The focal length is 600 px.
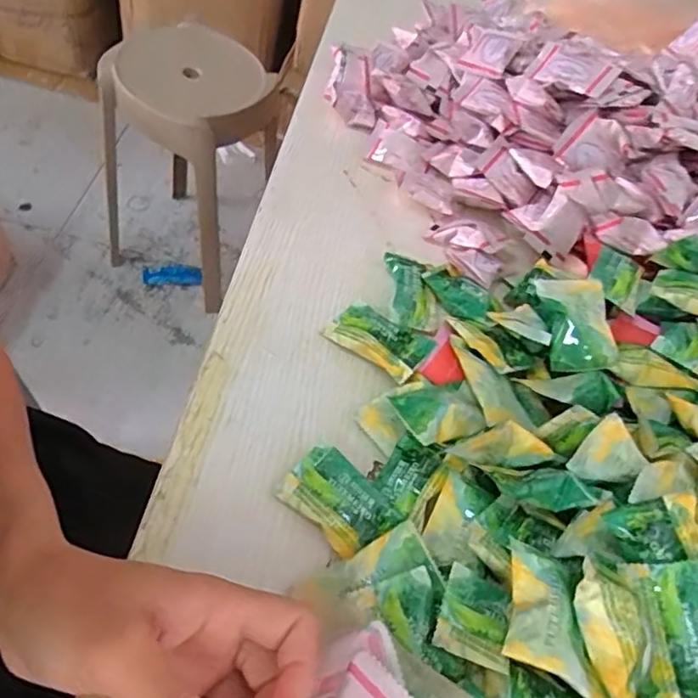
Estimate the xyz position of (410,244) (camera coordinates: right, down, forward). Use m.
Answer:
(0.047, -0.081, 0.465)

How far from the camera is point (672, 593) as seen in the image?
0.901 ft

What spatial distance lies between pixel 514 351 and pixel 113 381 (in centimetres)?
101.9

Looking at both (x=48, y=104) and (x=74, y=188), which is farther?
(x=48, y=104)

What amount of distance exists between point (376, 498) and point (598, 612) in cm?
11.8

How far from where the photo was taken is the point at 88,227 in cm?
142.3

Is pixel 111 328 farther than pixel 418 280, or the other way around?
pixel 111 328

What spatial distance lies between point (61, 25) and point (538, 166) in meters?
1.656

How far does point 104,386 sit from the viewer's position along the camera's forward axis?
3.961 ft

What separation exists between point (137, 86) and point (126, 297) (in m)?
0.453

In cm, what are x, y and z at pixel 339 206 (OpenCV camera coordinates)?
(-0.8, -11.4, 48.2)

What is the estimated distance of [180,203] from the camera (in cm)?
152.3

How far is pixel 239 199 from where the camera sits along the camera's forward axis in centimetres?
155.3

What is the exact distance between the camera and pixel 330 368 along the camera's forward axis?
391 mm

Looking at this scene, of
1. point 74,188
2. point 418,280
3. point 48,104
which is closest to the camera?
point 418,280

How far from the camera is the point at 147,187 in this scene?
152.7 cm

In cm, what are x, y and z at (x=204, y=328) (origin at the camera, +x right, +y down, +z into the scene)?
(-31.0, -4.5, 129.2)

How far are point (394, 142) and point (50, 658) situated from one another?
0.443m

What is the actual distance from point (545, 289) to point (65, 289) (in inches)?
47.12

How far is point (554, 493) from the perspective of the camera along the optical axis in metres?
0.310

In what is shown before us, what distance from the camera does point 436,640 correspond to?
285 millimetres

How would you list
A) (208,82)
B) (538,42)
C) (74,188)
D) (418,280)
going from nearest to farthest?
(418,280) → (538,42) → (208,82) → (74,188)

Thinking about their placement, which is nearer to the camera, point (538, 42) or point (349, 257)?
point (349, 257)
